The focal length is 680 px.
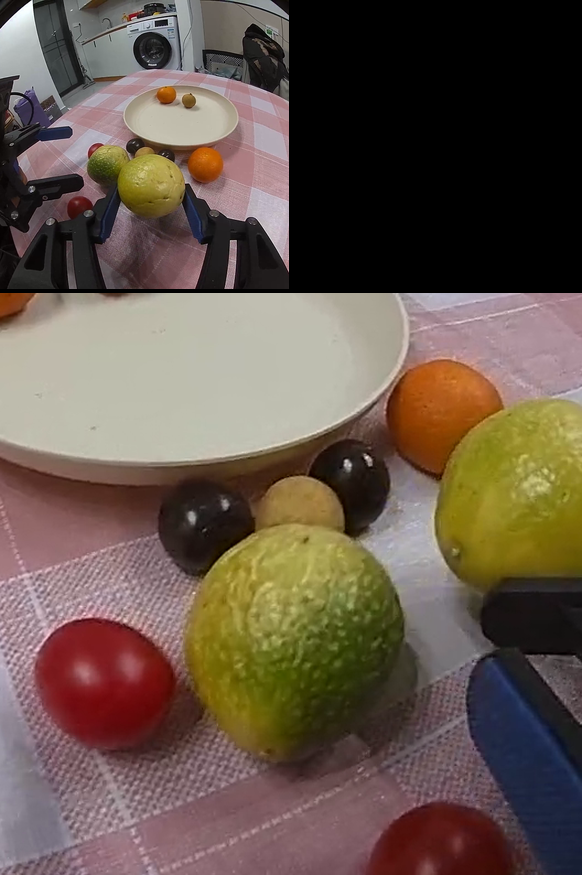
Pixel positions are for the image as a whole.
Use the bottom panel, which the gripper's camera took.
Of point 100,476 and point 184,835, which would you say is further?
point 100,476

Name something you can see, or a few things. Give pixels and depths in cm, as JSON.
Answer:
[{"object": "tan longan", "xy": [297, 506], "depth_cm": 18.0}, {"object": "green fruit", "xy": [295, 643], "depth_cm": 13.4}]

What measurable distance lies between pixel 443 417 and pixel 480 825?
0.13 meters

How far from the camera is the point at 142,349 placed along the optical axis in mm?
239

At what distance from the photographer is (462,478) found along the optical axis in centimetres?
15.6

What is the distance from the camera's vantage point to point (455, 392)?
209mm

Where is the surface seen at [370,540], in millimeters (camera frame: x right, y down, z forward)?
(24, -13, 204)

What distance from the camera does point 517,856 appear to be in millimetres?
151

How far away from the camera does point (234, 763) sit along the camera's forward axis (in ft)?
0.51

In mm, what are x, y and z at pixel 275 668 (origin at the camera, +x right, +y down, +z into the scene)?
(-3, 17, 133)

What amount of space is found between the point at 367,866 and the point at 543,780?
0.06 m

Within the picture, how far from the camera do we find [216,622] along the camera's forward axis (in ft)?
0.45

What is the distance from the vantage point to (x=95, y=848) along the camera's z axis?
0.14m

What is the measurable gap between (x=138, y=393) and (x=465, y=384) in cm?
11.2

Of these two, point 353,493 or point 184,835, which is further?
point 353,493

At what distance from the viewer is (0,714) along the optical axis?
0.494 ft

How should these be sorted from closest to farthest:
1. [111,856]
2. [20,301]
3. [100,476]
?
[111,856] → [100,476] → [20,301]

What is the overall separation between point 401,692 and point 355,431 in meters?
0.10
